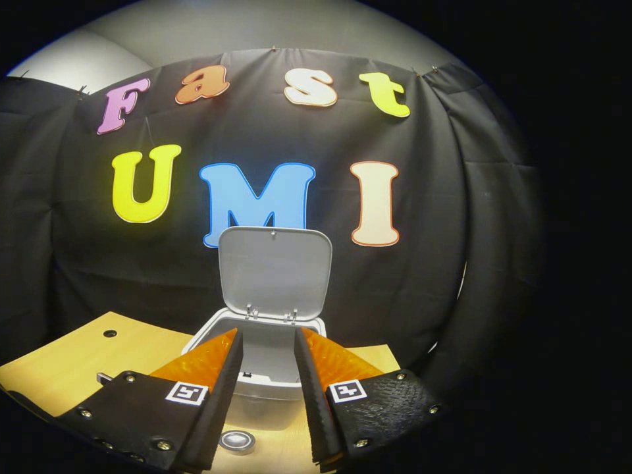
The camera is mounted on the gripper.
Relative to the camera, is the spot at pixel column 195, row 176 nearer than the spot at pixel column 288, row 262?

no

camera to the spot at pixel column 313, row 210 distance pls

613 mm

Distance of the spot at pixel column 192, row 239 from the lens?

559 mm

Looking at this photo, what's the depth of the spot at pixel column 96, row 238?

473 mm

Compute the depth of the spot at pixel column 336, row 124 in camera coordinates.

595 mm

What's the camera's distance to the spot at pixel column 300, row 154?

587 mm

